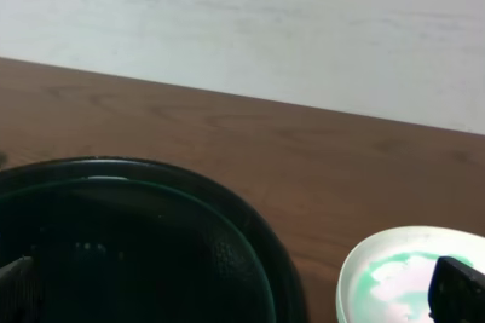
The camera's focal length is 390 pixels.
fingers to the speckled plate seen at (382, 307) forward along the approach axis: 0.135 m
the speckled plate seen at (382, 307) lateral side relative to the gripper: right
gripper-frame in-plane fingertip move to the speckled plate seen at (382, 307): 0.108 m to the right, 0.148 m down
